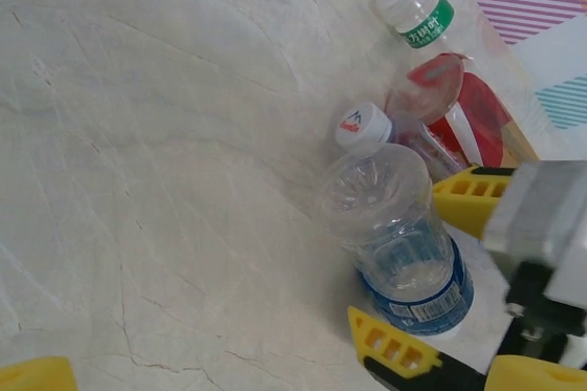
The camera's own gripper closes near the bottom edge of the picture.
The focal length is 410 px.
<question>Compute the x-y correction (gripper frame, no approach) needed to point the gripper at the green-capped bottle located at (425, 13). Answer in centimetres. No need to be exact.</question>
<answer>right by 11 and up by 8</answer>
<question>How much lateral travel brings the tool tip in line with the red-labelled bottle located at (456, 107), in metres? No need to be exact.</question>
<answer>right by 0.12</answer>
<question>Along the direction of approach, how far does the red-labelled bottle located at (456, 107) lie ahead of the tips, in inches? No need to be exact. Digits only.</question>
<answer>8</answer>
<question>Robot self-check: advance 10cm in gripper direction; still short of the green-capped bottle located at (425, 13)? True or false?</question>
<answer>True</answer>
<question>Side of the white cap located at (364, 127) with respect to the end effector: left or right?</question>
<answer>right</answer>
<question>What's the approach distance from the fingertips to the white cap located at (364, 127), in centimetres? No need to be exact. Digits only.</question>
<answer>18</answer>
